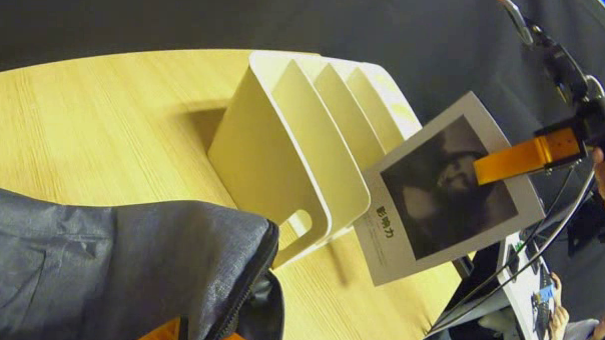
The estimated depth of point (74, 10) from the camera is 36.2 centimetres.
The z-distance from the camera to point (334, 256) is 48.8 centimetres.
Along the optical axis, point (347, 62) lies beyond point (457, 173) by 21.8 centimetres.
The depth of point (171, 82) is 55.5 centimetres.
